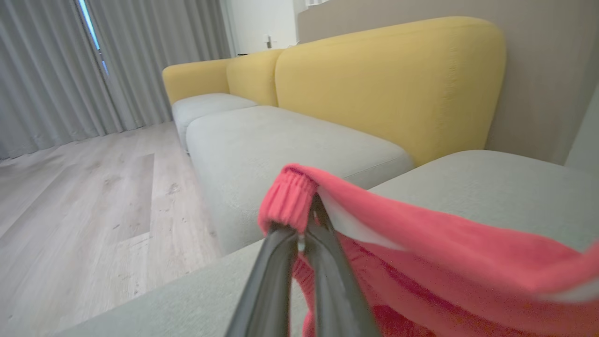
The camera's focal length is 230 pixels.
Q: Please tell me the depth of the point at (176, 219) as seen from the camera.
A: 1052 mm.
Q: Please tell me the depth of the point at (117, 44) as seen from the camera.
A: 2536 mm.
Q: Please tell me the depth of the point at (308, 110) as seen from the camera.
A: 1208 mm.
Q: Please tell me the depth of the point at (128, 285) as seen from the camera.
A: 738 mm.
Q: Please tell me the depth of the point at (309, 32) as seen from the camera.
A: 1506 mm.
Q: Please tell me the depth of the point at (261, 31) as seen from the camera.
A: 2115 mm.
